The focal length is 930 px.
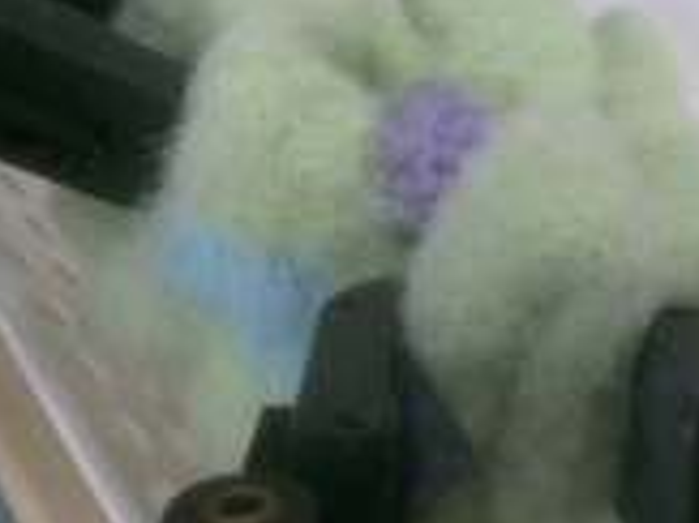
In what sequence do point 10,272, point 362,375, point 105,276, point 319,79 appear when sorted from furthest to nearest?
1. point 10,272
2. point 105,276
3. point 319,79
4. point 362,375

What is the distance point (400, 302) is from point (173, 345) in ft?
0.102

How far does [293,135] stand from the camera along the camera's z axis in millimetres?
96

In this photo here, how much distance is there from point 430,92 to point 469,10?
0.70 inches

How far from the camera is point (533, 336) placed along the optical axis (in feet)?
0.281

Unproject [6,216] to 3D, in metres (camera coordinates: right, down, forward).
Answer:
(-0.067, -0.009, 0.190)

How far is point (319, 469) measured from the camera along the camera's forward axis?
0.232 feet

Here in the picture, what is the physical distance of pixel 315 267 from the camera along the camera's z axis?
9.7 cm

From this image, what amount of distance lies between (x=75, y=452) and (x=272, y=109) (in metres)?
0.134

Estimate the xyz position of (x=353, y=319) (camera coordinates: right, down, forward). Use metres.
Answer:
(0.001, 0.006, 0.089)

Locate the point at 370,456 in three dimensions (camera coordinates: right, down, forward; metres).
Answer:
(0.002, 0.015, 0.070)

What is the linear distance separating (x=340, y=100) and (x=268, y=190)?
0.042 feet

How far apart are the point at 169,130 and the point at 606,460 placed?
0.191 feet

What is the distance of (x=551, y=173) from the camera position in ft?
0.275

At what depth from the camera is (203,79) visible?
3.92 inches

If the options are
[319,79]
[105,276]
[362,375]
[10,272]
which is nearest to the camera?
[362,375]

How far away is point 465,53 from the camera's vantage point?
0.108 metres

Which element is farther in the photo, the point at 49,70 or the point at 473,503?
the point at 49,70

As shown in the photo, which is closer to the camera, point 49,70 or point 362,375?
point 362,375

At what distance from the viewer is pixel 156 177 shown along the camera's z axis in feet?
0.359

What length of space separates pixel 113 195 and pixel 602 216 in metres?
0.059

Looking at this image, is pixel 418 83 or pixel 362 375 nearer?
pixel 362 375

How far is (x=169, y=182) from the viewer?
0.334 feet
